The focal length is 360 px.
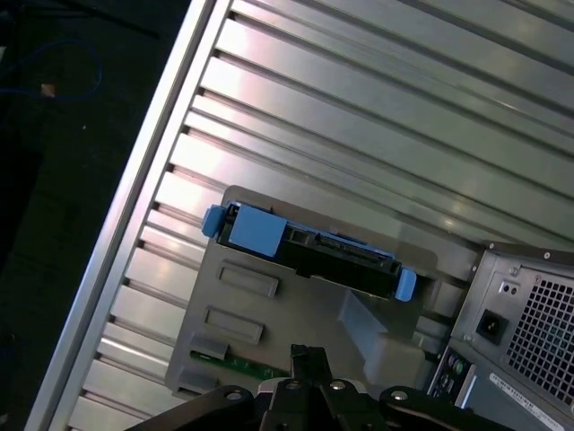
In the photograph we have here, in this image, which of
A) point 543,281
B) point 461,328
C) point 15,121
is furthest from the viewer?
point 15,121

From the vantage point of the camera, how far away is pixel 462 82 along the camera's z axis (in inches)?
13.58

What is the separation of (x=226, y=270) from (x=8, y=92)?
1233 millimetres

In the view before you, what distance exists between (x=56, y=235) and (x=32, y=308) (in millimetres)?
251

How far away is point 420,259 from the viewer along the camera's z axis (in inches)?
13.54

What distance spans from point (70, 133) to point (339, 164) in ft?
3.641

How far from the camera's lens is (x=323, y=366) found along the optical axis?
0.432ft

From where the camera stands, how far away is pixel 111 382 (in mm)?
346

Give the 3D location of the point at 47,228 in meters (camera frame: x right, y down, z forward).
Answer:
(-0.779, 0.028, 1.138)

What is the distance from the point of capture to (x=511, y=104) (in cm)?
34.6

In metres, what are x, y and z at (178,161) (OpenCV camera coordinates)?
(-0.106, -0.057, 0.342)

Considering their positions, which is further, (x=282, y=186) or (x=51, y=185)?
(x=51, y=185)

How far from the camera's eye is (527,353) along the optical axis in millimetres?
267

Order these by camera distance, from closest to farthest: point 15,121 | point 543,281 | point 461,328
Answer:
point 543,281, point 461,328, point 15,121

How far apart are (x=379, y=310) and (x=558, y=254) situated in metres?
0.152

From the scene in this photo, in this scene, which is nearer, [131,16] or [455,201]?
[455,201]

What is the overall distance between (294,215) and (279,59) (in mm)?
151

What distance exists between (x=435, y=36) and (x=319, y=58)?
0.115 metres

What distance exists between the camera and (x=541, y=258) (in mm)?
269

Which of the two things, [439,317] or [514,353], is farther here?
[439,317]

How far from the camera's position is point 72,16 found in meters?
1.124

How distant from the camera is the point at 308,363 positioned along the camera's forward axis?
0.134m

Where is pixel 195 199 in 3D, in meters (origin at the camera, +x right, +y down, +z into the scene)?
(-0.089, -0.019, 0.344)
